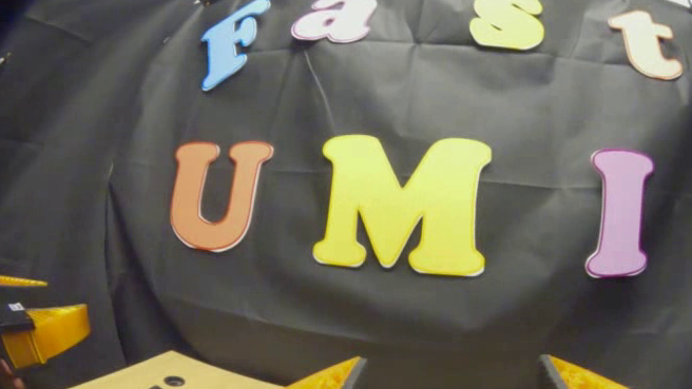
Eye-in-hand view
distance from camera to the surface at x=577, y=224?
Answer:
About 493 mm.
Does the surface at x=630, y=175 fall at a range of less than 850 mm from the camera?
Answer:
Yes
The surface at x=603, y=305: more than 1100 mm from the lens or not?
Answer:
No
The surface at x=256, y=314 closer than 900 mm to the lens?
Answer:
Yes
Is the surface at x=670, y=338 more remote from the camera than the surface at x=645, y=95?
Answer:
No
Camera distance of the surface at x=619, y=88?
Answer:
Maybe 505 mm.
Can you estimate how far the surface at x=577, y=224 is from the surface at x=645, y=95?
Answer:
approx 381 mm
